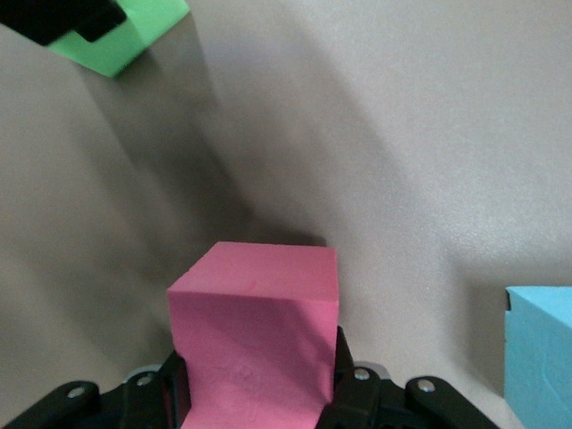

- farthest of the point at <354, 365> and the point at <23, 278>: the point at <23, 278>
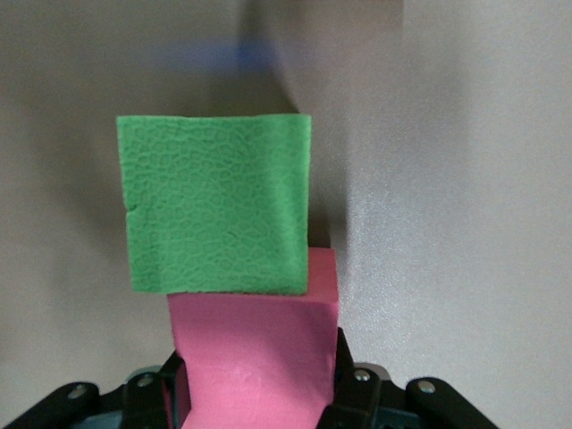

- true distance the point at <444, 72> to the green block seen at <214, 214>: 4.9 inches
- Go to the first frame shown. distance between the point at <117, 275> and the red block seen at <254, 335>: 5.0 inches
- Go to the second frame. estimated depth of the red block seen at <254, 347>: 4.6 inches
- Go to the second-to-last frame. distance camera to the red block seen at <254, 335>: 4.5 inches
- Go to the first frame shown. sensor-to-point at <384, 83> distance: 6.7 inches
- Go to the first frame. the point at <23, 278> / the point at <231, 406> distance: 6.9 inches
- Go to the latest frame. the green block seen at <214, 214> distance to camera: 4.4 inches
